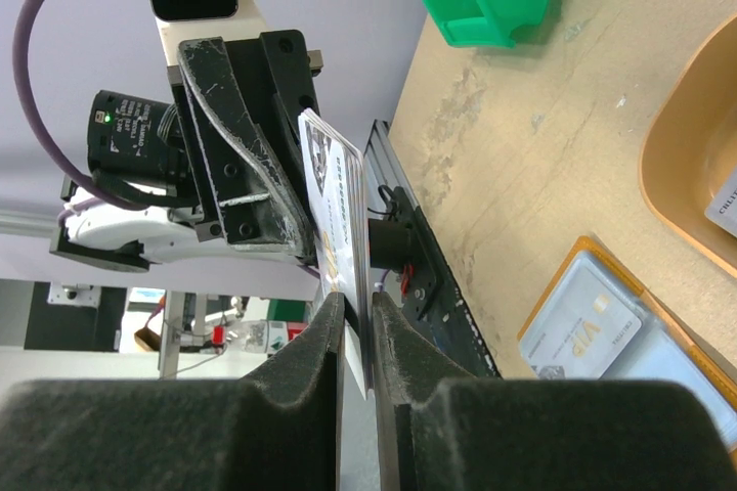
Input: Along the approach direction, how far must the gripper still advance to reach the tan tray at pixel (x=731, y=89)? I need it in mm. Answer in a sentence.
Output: In the pointing direction, the distance still to close between the jaws and the tan tray at pixel (x=731, y=89) is 107 millimeters.
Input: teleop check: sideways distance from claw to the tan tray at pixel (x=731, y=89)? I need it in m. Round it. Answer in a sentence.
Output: Lining my fingers up with the tan tray at pixel (x=731, y=89) takes a sideways move of 0.17 meters to the right.
